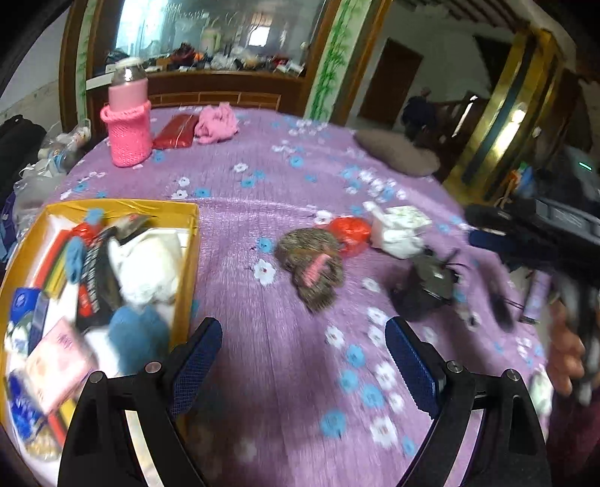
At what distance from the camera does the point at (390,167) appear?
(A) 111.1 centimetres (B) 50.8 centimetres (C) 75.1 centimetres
B

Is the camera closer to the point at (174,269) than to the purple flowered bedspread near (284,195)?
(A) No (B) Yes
B

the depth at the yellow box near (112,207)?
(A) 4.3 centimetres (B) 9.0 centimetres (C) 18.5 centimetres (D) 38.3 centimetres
C

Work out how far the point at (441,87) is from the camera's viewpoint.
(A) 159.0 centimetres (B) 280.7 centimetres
B

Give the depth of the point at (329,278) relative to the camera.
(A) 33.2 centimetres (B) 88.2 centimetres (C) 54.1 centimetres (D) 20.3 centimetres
D

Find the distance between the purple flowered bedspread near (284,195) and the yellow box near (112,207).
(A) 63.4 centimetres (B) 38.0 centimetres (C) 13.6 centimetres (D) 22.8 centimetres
D

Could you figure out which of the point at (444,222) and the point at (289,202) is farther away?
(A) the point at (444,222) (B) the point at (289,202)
A

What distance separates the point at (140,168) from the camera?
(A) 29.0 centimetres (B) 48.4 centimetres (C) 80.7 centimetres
A

